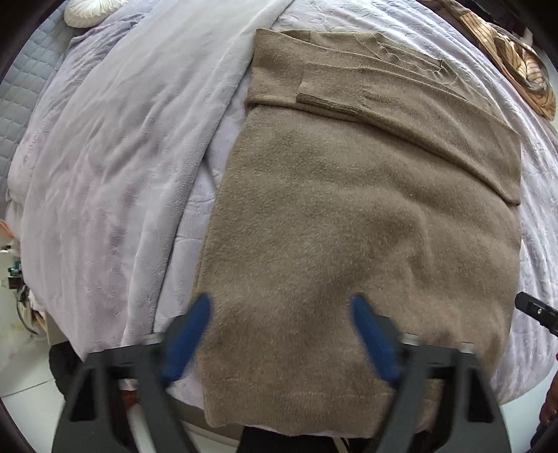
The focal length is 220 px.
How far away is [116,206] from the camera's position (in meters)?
0.22

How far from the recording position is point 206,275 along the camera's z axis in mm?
198

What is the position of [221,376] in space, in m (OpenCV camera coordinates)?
(-0.058, 0.141, 0.181)

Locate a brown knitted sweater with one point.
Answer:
(349, 215)

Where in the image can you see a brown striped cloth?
(516,58)

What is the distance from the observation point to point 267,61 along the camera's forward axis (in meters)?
0.23

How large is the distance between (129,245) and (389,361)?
0.891 feet

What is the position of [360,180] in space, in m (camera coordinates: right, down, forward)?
(0.081, -0.058, 0.200)

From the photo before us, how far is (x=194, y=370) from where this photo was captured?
7.55 inches

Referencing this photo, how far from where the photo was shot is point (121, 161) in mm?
232

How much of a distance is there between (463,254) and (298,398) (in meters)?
0.23

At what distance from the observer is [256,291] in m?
0.19

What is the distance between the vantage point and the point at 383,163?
0.20m

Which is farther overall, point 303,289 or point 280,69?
point 280,69

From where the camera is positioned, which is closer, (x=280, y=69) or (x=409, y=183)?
(x=409, y=183)

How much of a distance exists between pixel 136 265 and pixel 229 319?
122 millimetres

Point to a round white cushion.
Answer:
(93, 10)

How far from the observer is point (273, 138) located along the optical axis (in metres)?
0.23

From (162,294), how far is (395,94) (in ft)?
1.26

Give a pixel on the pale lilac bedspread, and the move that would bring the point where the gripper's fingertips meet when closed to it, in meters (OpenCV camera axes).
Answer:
(115,167), offset (-0.235, -0.136, 0.101)
